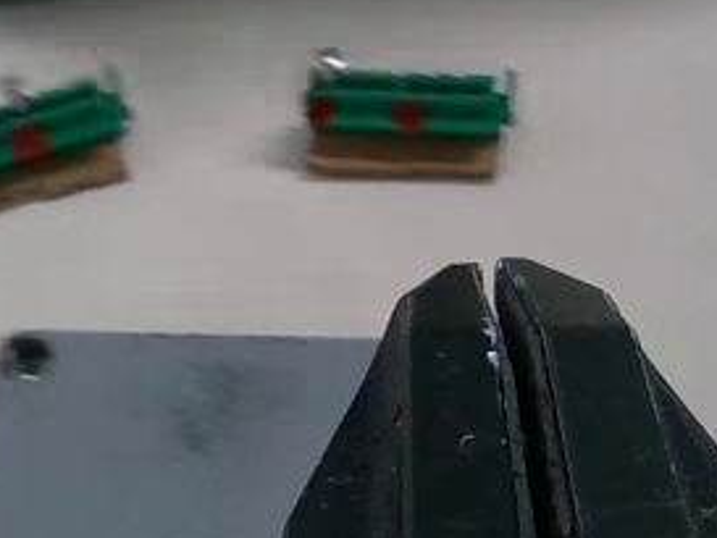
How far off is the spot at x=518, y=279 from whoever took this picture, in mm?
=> 84 mm or so.
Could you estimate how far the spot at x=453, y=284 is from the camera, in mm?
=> Roughly 84 mm from the viewpoint.
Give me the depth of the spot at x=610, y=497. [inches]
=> Roughly 2.5 in.
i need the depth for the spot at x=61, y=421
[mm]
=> Somewhere near 137 mm.
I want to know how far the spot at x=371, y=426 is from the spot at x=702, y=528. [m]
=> Close to 0.022 m.
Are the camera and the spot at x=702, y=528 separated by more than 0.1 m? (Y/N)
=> N
